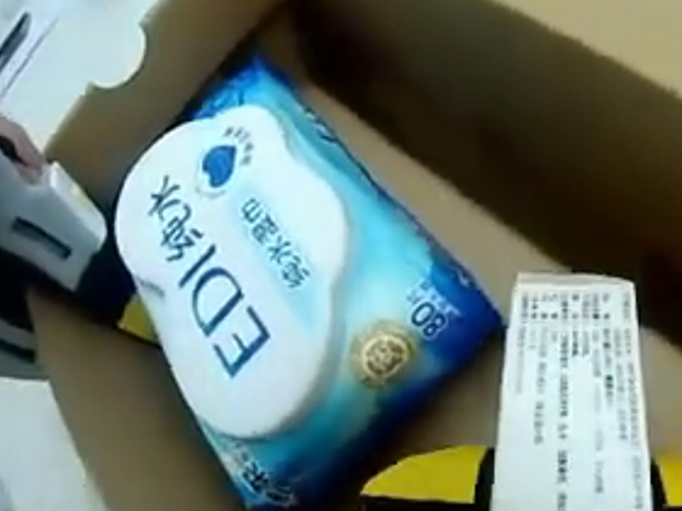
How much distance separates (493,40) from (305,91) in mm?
143

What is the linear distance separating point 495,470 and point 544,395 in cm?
2.1

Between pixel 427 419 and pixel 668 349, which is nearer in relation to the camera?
pixel 668 349

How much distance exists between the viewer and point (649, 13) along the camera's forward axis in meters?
0.092

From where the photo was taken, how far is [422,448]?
0.164 metres

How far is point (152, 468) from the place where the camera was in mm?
140

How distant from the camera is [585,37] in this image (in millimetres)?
87

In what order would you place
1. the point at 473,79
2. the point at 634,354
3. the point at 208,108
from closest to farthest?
the point at 634,354 < the point at 473,79 < the point at 208,108

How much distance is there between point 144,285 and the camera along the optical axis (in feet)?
0.551

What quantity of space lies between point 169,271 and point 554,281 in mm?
115

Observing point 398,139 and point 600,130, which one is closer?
point 600,130

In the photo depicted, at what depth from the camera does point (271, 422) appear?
0.422 ft

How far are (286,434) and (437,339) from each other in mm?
49

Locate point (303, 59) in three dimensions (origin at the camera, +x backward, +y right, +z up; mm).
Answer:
(-228, -22, 88)

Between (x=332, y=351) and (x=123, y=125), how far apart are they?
12.9 cm

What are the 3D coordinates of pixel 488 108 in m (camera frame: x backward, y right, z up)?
(-0.135, 0.040, 0.041)

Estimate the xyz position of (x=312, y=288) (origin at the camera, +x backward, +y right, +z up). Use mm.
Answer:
(-133, -7, -8)

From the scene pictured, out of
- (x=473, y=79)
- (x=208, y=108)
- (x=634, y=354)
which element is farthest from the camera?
(x=208, y=108)

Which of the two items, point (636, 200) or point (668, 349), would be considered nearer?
point (636, 200)

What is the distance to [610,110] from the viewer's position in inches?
3.66

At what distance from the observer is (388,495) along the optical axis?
9.0 centimetres

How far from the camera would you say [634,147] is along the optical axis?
9.5 centimetres

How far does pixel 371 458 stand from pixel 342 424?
43 mm
